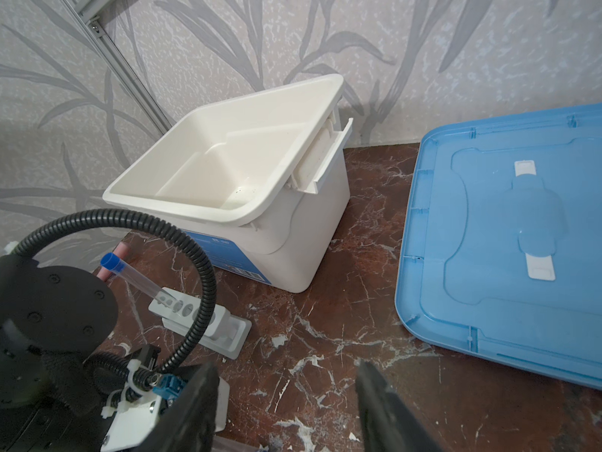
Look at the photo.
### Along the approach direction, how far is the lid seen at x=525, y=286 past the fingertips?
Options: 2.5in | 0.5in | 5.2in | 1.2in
5.2in

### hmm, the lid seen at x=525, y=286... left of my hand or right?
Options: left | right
right

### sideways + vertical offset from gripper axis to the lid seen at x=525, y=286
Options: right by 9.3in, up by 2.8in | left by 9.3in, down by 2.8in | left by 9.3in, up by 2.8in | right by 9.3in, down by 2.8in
right by 9.3in, down by 2.8in

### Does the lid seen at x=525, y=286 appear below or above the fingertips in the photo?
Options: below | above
above

